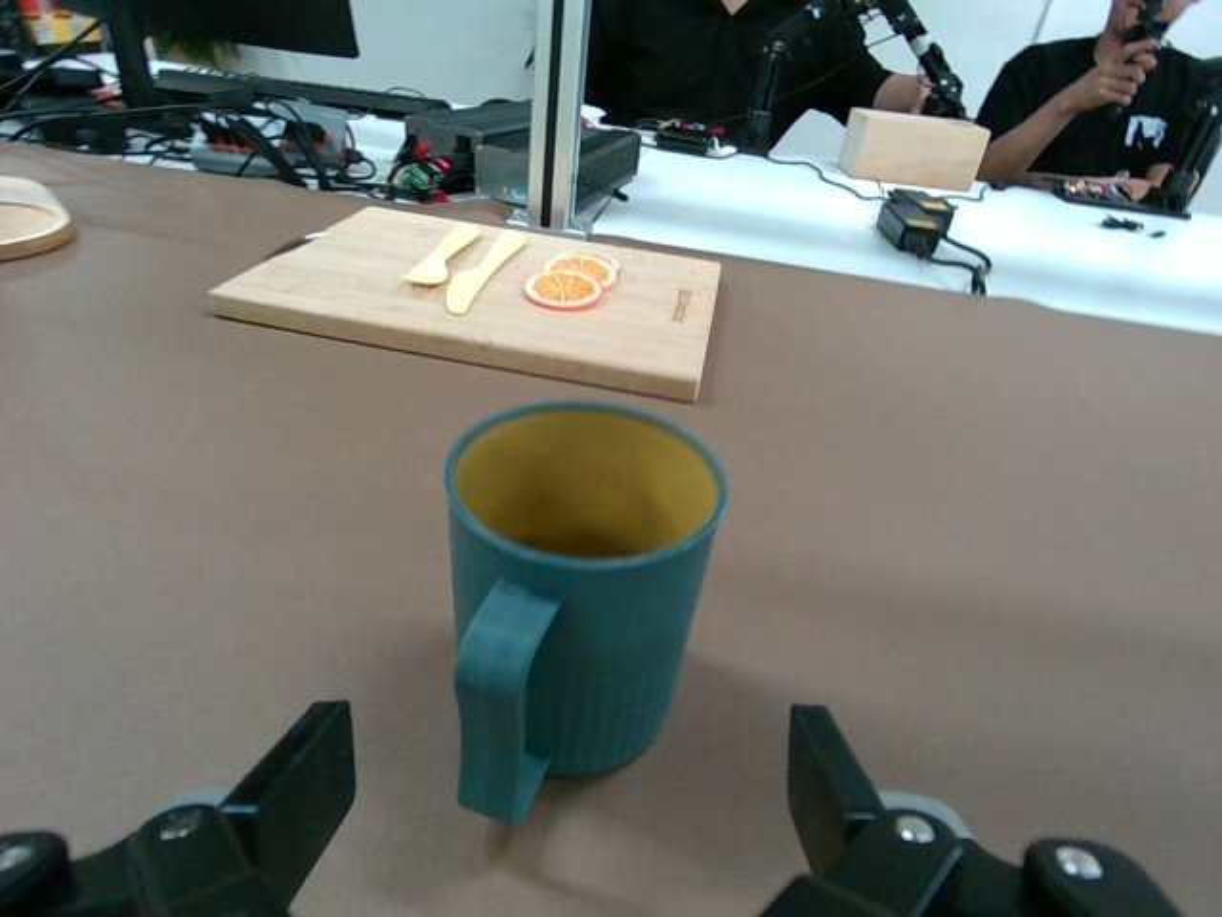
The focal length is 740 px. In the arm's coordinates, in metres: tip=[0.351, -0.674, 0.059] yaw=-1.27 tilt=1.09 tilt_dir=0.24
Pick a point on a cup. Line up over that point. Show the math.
Cup: at (587, 505)
Spot straight below the gripper: (553, 910)
Error right in the picture ≈ 0.001 m
Error up in the picture ≈ 0.103 m
Picture right, in the arm's axes = (cos(yaw), sin(yaw)) = (cos(-1.27), sin(-1.27)) = (0.296, -0.955)
Picture up, in the arm's axes = (-sin(yaw), cos(yaw)) = (0.955, 0.296)
Move = error right * picture right + error up * picture up = 0.001 * (0.296, -0.955) + 0.103 * (0.955, 0.296) = (0.099, 0.030) m
New position = tip + move = (0.351, -0.674) + (0.099, 0.030) = (0.450, -0.644) m
Distance to move = sqrt(0.099^2 + 0.030^2) = 0.103 m
Lined up to begin with (within 0.02 m)? 0.103 >= 0.02, so no
